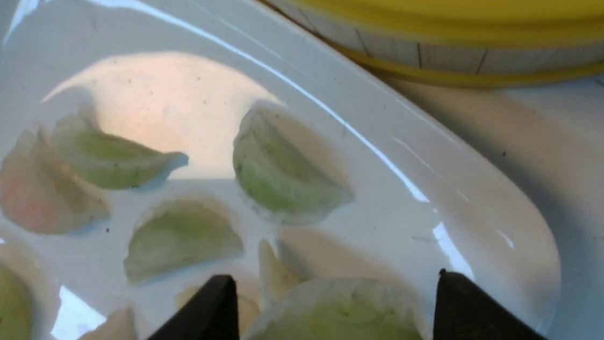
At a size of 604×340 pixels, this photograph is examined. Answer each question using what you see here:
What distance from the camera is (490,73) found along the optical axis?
0.160 metres

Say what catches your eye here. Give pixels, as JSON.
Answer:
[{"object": "pale green pleated dumpling", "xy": [336, 326]}]

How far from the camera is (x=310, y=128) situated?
0.605 ft

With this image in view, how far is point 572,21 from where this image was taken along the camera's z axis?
116 millimetres

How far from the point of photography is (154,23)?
0.196 meters

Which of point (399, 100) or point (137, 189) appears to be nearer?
point (399, 100)

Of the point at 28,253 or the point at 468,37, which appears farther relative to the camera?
the point at 28,253

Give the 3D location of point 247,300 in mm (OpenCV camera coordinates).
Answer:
(-21, 51, 191)

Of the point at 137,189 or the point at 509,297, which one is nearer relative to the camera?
the point at 509,297

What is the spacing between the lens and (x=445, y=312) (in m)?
0.106

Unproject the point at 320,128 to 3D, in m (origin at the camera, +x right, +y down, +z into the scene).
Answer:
(0.007, -0.015, 0.184)

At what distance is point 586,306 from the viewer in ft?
0.546

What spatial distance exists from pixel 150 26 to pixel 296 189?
88mm

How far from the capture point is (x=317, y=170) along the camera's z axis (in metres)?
0.182

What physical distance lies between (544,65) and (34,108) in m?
0.198

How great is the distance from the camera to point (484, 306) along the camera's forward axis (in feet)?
0.308

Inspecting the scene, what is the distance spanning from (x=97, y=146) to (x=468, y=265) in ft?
0.499

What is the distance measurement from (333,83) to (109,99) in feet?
0.308
